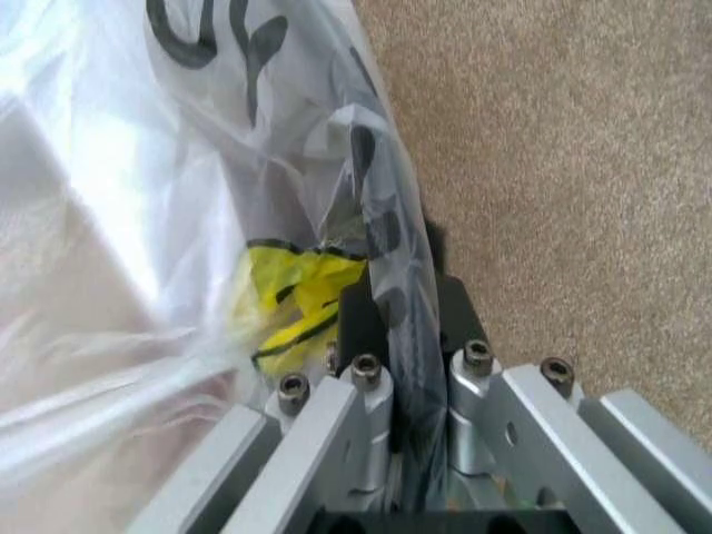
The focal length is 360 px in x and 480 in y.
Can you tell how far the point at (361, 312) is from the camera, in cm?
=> 11.1 centimetres
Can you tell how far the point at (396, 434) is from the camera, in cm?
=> 9.7 centimetres
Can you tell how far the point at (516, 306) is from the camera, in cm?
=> 30.5 centimetres
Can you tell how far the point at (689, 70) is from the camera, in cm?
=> 27.8 centimetres
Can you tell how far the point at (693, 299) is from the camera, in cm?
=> 26.8 centimetres
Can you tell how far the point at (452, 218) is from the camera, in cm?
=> 32.7 centimetres
